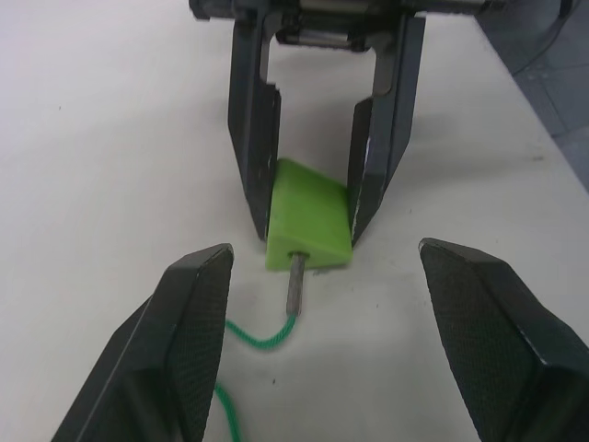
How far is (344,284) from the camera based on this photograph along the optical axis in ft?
0.41

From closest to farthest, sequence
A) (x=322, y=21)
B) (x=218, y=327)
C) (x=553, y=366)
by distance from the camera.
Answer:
1. (x=553, y=366)
2. (x=218, y=327)
3. (x=322, y=21)

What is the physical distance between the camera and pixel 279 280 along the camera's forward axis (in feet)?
0.42

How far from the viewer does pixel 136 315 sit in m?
0.07

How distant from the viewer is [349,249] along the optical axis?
11.9cm

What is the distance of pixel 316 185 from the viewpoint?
4.93 inches

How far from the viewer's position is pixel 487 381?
6.8 centimetres

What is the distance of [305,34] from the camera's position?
12.5cm

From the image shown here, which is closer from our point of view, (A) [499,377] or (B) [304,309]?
(A) [499,377]

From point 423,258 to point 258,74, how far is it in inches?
2.89

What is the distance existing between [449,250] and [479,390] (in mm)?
30

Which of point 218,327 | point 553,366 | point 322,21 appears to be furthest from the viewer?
point 322,21

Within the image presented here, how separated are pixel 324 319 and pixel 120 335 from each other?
2.85 inches

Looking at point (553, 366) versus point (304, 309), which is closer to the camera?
point (553, 366)

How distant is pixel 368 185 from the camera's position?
0.382ft

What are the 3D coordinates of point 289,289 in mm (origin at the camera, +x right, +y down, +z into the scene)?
(-2, 23, 121)

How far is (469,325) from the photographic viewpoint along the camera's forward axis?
75 mm

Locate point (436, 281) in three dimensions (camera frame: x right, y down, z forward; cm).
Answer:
(3.6, 1.5, 9.2)

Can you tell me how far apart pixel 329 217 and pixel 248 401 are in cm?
6.2

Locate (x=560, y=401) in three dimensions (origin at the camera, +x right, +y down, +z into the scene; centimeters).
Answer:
(4.2, 2.9, 5.7)

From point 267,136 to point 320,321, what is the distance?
6.3 cm

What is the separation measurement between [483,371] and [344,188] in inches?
2.98
